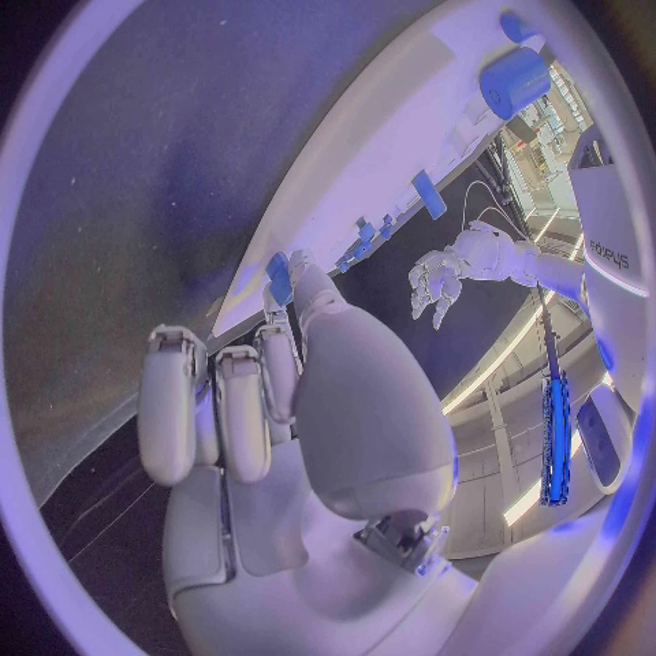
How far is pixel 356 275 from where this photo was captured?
119.1 centimetres

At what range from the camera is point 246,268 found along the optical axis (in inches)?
4.20

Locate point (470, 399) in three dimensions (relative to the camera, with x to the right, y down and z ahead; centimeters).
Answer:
(252.3, 98.2, 242.4)

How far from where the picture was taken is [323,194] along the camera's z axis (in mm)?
72

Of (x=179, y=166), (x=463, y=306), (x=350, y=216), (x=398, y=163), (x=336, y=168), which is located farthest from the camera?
(x=463, y=306)

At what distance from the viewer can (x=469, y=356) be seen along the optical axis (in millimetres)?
1152

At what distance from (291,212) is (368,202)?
73mm

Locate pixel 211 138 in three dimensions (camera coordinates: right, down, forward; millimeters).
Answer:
(-31, -42, 35)

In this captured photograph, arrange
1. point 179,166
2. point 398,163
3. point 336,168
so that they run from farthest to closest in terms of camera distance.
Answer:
1. point 398,163
2. point 336,168
3. point 179,166

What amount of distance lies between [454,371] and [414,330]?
1.491ft

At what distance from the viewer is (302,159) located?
6.4 centimetres

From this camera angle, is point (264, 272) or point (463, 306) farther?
point (463, 306)

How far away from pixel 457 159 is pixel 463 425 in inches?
129.77

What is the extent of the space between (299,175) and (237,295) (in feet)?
0.301

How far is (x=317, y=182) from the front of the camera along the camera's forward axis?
68 mm

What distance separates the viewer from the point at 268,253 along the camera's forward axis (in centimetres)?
11.1

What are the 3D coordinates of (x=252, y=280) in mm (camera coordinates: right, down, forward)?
(-52, -28, 131)

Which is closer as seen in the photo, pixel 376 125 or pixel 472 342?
pixel 376 125

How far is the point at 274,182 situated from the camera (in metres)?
0.069

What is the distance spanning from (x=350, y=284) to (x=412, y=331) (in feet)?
1.663

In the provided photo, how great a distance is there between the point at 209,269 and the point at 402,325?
50.43 inches

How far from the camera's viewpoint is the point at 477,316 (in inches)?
42.81

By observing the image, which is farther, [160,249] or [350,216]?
[350,216]
